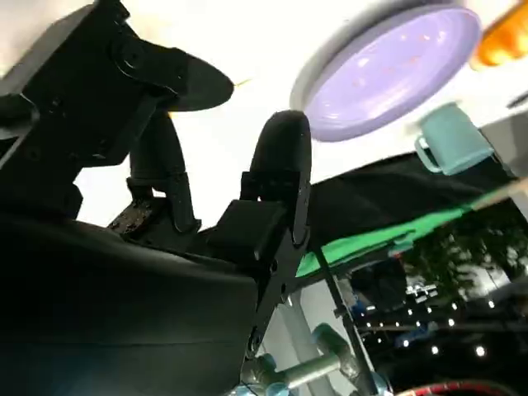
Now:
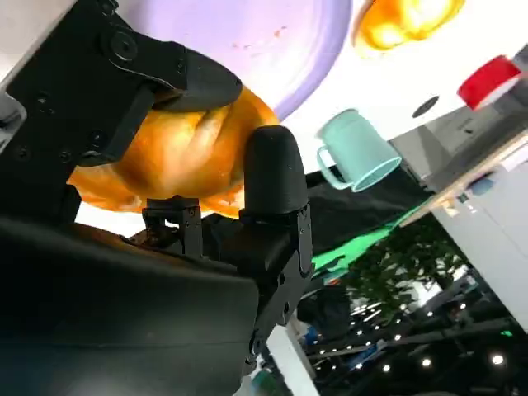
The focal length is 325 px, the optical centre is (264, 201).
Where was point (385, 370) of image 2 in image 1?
[434, 351]
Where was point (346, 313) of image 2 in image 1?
[402, 289]
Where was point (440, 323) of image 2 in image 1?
[502, 315]
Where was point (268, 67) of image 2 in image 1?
[399, 79]
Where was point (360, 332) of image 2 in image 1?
[410, 312]
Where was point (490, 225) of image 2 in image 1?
out of view
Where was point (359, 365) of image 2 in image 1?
[406, 343]
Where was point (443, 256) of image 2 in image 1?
[516, 245]
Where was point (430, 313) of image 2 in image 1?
[491, 303]
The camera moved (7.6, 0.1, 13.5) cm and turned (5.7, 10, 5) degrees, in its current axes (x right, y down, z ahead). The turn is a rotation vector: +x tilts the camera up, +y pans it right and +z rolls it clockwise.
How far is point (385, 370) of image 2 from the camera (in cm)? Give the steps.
In image 1: (434, 351)
Lens distortion: small
Corrected for the turn = (434, 351) rotated by (-5.7, -10, -5) degrees = (386, 366)
Shift in y = 366 - 370 = -4 px, too small to triangulate
Depth ~ 462.9 cm
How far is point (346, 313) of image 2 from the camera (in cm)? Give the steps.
In image 1: (402, 289)
Lens distortion: small
Corrected for the turn = (402, 289) rotated by (-5.7, -10, -5) degrees = (350, 309)
Shift in x = 350 - 346 = 4 px, too small to triangulate
Depth ~ 352.9 cm
